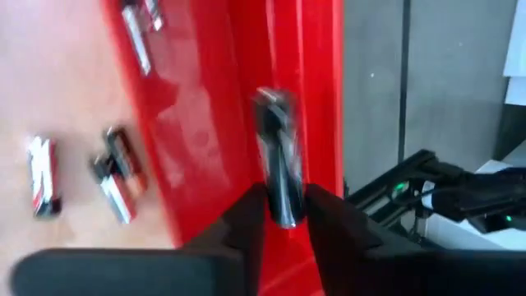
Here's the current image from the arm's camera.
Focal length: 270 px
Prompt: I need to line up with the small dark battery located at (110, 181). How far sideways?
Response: About 4.9 in left.

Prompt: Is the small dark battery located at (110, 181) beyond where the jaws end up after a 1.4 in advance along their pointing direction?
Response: yep

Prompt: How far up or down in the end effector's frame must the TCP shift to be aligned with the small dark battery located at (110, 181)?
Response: Go 1.3 in down.

